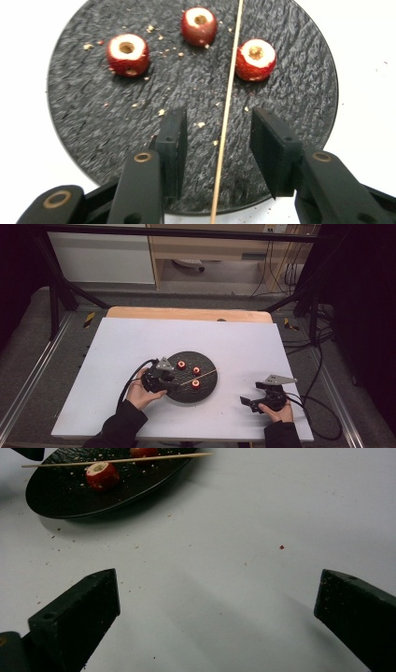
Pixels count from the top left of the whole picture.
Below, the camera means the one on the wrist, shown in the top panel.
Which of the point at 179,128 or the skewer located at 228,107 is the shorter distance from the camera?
point at 179,128
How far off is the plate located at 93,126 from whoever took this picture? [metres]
0.132
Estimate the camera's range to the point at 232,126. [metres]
0.143
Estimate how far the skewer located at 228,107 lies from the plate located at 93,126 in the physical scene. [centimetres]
9.3
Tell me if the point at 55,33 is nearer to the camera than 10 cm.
nope
